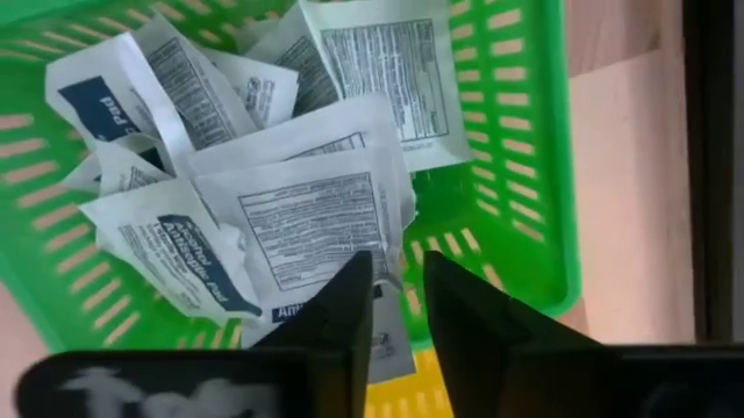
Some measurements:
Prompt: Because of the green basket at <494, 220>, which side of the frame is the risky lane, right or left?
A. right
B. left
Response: A

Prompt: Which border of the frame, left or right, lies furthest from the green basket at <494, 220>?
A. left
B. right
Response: A

